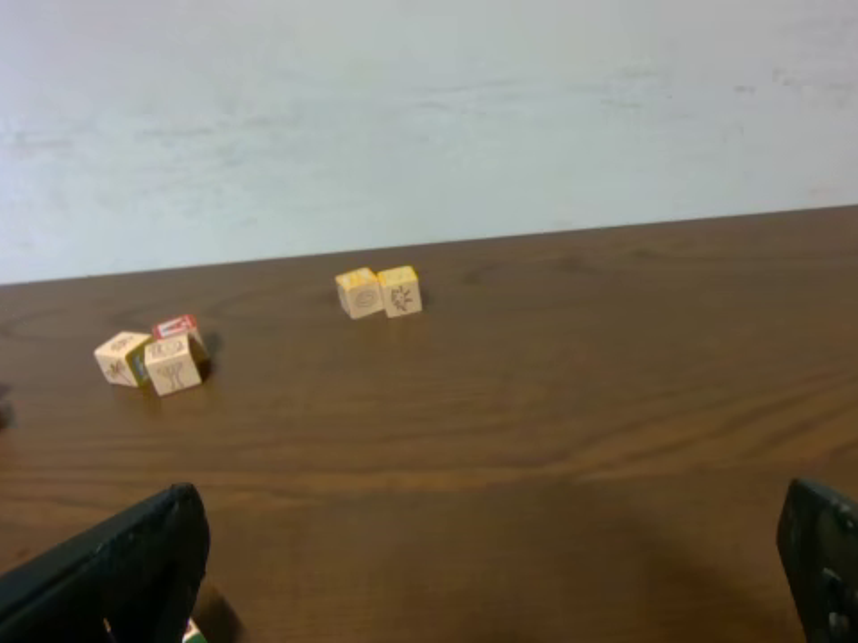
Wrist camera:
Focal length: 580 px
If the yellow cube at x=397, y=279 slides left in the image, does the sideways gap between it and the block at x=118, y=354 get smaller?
yes

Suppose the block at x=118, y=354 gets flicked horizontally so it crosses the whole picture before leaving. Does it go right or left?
right

